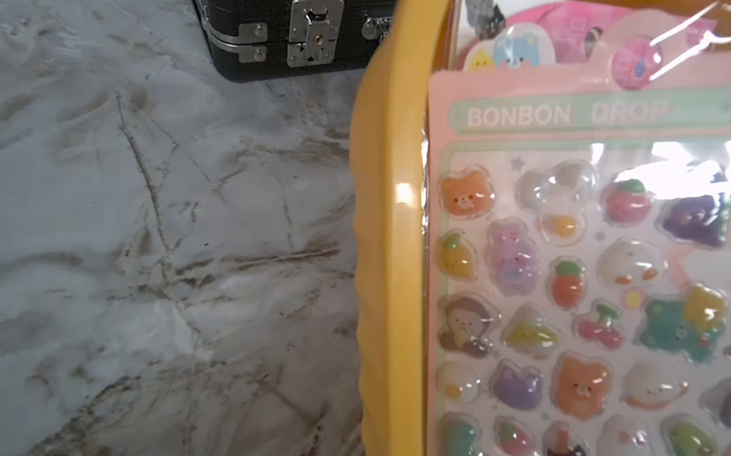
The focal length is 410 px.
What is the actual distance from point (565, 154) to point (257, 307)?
152 millimetres

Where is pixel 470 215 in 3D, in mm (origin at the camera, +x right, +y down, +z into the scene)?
(25, -2, 94)

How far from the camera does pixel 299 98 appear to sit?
0.255m

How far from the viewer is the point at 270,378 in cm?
18.4

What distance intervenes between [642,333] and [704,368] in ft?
0.059

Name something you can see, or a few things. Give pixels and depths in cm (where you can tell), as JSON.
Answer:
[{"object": "top sheet", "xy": [620, 324], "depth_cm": 9.7}, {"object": "storage box", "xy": [394, 260]}]

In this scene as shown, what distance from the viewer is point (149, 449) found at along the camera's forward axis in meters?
0.165

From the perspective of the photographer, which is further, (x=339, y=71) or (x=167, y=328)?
(x=339, y=71)

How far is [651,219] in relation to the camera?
90 mm

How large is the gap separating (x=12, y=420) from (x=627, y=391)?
21.2 centimetres

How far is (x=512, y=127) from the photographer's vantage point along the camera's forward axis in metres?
0.090

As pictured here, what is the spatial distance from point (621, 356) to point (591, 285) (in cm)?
2.1

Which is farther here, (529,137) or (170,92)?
(170,92)

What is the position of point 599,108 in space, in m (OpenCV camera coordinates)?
(0.052, -0.025, 0.088)

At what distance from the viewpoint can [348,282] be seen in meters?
0.210

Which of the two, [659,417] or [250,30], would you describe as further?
[250,30]

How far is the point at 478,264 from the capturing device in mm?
97

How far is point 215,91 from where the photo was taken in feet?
0.806
